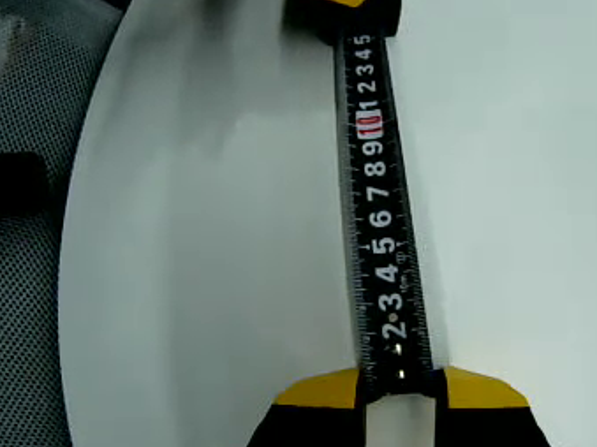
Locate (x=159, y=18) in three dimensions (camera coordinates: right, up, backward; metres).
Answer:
(-0.113, 0.143, -0.235)

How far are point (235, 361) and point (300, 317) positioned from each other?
0.117ft

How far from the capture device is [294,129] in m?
0.169

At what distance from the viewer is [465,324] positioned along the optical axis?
125 millimetres

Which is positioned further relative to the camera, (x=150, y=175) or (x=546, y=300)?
(x=150, y=175)

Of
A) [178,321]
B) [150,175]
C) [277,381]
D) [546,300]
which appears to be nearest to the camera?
[546,300]

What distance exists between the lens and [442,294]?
13.1 cm

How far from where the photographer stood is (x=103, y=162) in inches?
8.13

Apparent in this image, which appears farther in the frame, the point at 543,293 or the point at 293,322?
the point at 293,322

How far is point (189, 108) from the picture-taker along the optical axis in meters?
0.194

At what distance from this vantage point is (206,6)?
22.1 centimetres

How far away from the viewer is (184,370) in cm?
15.7

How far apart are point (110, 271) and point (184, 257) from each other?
5.2 centimetres

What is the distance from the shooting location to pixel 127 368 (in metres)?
0.166

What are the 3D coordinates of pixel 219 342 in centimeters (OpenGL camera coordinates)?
(-3.6, -5.1, -15.4)

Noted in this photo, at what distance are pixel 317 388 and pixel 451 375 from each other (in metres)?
0.038

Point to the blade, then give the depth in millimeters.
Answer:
(372, 194), 127 millimeters

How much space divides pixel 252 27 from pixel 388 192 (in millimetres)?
141
